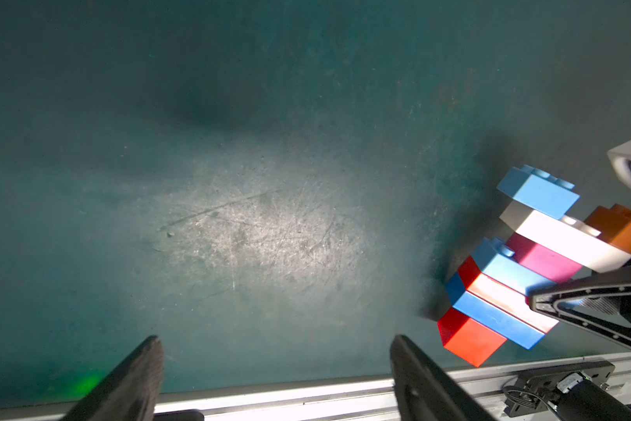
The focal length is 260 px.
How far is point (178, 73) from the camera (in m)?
0.14
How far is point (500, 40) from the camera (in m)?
0.18
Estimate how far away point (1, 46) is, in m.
0.12
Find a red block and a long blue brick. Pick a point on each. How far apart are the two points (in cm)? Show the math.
Red block: at (471, 340), depth ≈ 23.3 cm
Long blue brick: at (491, 254), depth ≈ 20.8 cm
Gap in the image plane ≈ 7.6 cm
Depth gap = 23.3 - 20.8 = 2.5 cm
Total distance = √(gap in the image plane² + depth gap²) = √(7.6² + 2.5²) = 8.0 cm
